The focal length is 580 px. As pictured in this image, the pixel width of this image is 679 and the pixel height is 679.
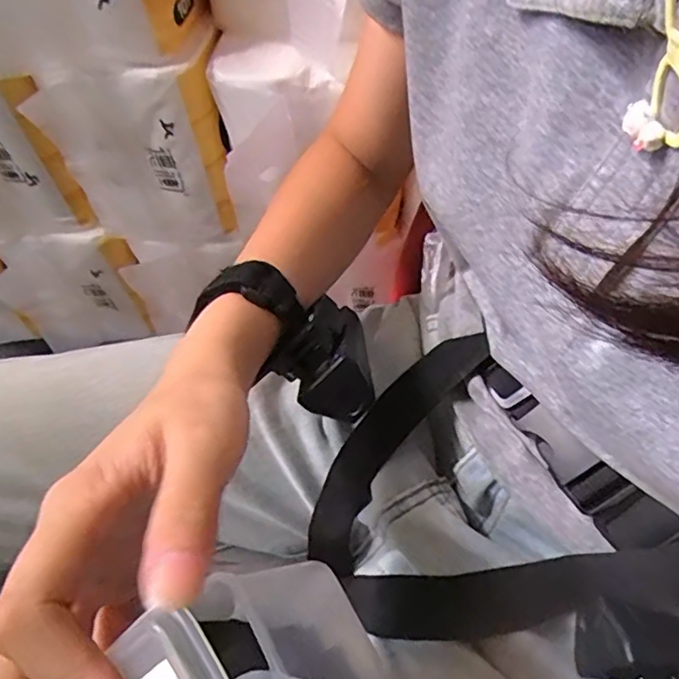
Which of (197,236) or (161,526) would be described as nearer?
(161,526)

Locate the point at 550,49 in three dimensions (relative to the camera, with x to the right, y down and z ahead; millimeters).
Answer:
(71, -97, 196)

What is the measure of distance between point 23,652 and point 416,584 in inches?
8.12

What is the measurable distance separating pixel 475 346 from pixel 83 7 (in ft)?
1.22

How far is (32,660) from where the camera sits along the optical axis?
0.467ft

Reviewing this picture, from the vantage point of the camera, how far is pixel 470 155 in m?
0.25

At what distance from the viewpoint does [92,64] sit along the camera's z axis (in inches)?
18.19

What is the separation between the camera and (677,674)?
23.0 centimetres

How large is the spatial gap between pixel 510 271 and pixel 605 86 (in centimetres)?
8.4

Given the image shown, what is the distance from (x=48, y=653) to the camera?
144 millimetres

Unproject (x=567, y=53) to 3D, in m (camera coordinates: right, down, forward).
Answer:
(0.075, -0.093, 0.191)

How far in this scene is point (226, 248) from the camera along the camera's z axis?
63.3cm

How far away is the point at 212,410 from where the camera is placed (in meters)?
0.20

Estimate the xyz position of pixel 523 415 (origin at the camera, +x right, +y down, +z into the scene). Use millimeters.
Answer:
(89, 37, 283)

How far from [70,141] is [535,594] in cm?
51.5

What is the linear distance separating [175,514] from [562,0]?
0.619 feet

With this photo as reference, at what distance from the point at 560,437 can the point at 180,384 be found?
0.565 ft

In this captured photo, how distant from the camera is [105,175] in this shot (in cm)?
56.2

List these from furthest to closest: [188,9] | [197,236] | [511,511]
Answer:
[197,236]
[188,9]
[511,511]

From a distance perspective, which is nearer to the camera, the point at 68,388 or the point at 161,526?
the point at 161,526

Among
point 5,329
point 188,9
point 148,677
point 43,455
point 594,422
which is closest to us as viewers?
point 148,677

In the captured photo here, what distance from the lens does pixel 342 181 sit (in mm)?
352
